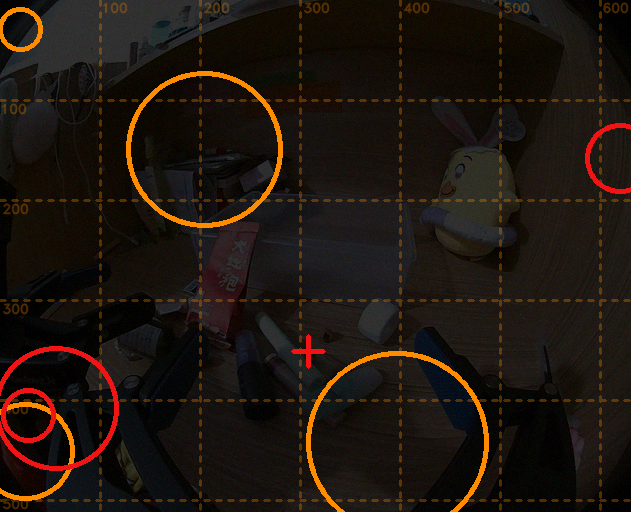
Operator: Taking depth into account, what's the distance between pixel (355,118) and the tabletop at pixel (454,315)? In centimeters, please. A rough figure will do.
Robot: 37
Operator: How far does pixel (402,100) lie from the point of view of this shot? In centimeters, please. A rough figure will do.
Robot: 35
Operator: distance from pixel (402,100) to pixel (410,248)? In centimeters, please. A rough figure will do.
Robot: 31
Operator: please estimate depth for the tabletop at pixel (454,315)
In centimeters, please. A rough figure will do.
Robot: 24
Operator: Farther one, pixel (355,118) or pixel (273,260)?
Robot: pixel (355,118)
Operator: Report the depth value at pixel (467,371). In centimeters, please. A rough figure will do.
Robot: 7
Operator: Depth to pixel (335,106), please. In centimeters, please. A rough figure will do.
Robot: 39
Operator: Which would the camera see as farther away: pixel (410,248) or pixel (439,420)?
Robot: pixel (410,248)
